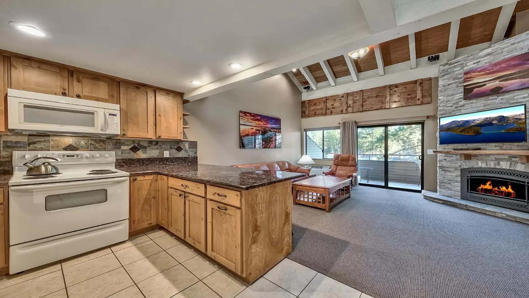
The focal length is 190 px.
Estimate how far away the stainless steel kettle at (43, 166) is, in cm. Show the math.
Endpoints: (23, 163), (58, 160)
Physical size ~ 38.6 cm
Size in the image = sqrt((58 - 23)**2 + (163 - 160)**2) = 35 px
Depth = focal length * physical size / size in the image = 190 * 38.6 / 35 = 209.5 cm
